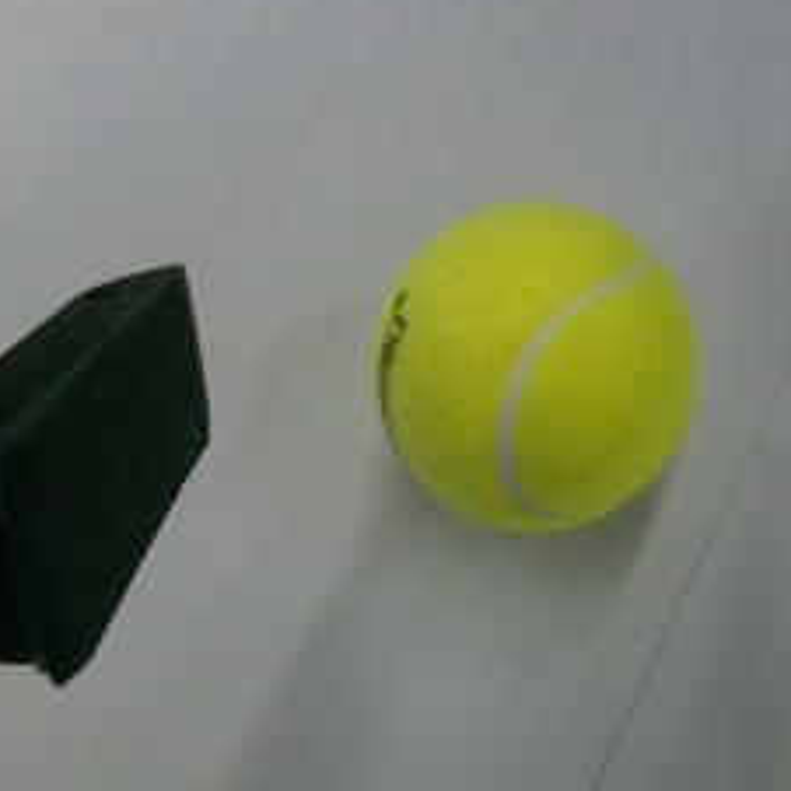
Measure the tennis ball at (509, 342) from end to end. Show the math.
Physical size ≈ 6.1 cm
Endpoints: (419, 252), (646, 480)
Size in the image = √((646 − 419)² + (480 − 252)²) = 322 px
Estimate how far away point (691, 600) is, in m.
0.18
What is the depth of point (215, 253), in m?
0.20
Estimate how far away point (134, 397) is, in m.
0.08
